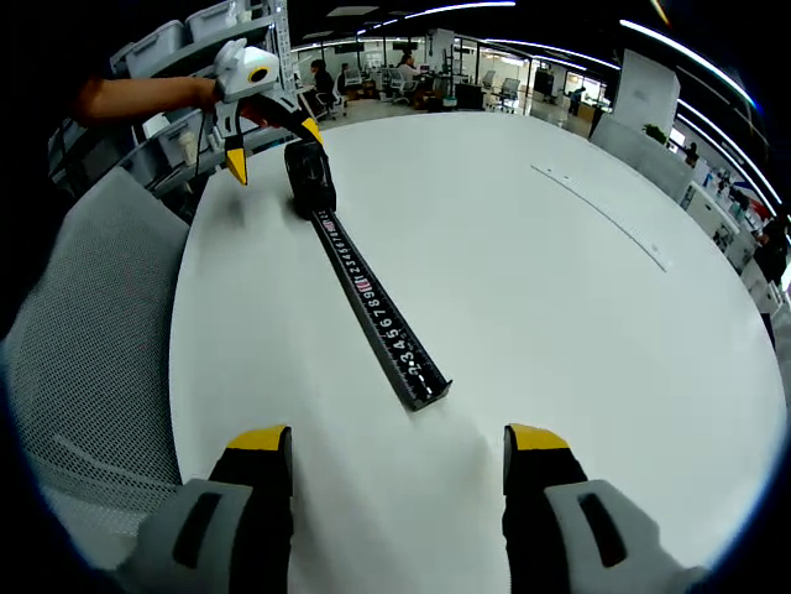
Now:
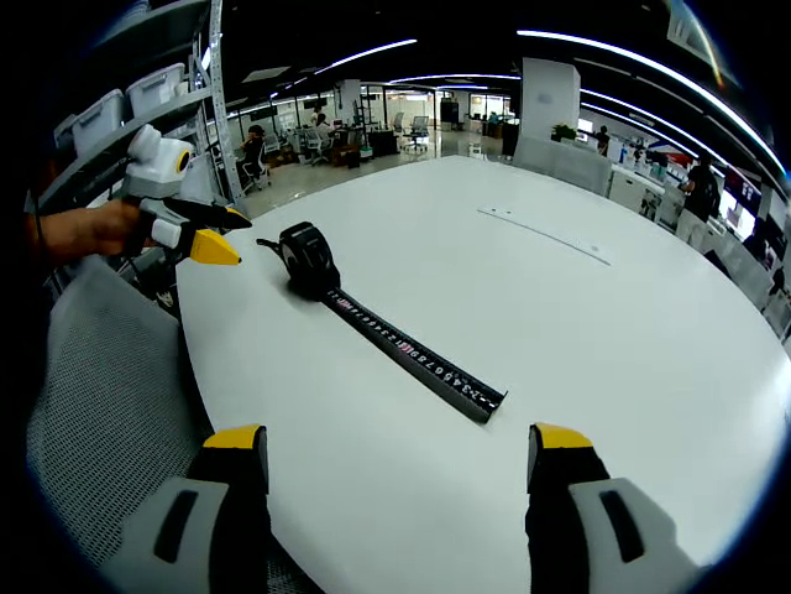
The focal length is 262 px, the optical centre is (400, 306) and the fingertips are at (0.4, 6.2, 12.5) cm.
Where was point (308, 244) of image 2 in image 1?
[305, 159]
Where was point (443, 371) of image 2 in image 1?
[389, 325]
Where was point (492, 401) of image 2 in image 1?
[431, 385]
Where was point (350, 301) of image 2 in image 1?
[336, 224]
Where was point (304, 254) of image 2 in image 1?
[297, 168]
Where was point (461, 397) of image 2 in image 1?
[394, 368]
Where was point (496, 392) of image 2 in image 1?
[440, 376]
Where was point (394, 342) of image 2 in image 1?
[354, 275]
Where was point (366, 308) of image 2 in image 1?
[347, 235]
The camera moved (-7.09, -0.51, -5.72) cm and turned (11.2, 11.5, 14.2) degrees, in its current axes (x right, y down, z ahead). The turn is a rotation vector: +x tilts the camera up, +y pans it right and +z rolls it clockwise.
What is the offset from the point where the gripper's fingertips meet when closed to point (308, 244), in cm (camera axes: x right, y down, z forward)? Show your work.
Same point in image 1: (305, 159)
Lens distortion: too large to triangulate
Estimated depth ≈ 28.8 cm
Right of the camera ≈ -10.8 cm
Down from the camera ≈ -7.3 cm
Offset = (right, down, depth) - fingertips = (-10.8, -7.3, 28.8) - (0.4, 6.2, 12.5) = (-11.2, -13.5, 16.3) cm
Between the fingers? no
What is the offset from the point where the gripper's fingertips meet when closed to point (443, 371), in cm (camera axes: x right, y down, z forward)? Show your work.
Same point in image 1: (389, 325)
Lens distortion: small
With the camera's turn undone = (389, 325) rotated by (-11.2, -11.5, -14.2) degrees = (346, 388)
Parallax in x = 346 - 443 = -97 px
Pixels from centre = 346 - 400 = -54 px
Depth = (focal length * move right - pixels from centre * move ahead) / parallax = (262 * (-7.09) - (-54) * (-5.72)) / (-97) = (-1857.58 - 308.88) / (-97) = -2166.46 / (-97) = 22.3 cm
Right of the camera ≈ 3.8 cm
Down from the camera ≈ 5.8 cm
Offset = (right, down, depth) - fingertips = (3.8, 5.8, 22.3) - (0.4, 6.2, 12.5) = (3.4, -0.4, 9.8) cm
Between the fingers? no
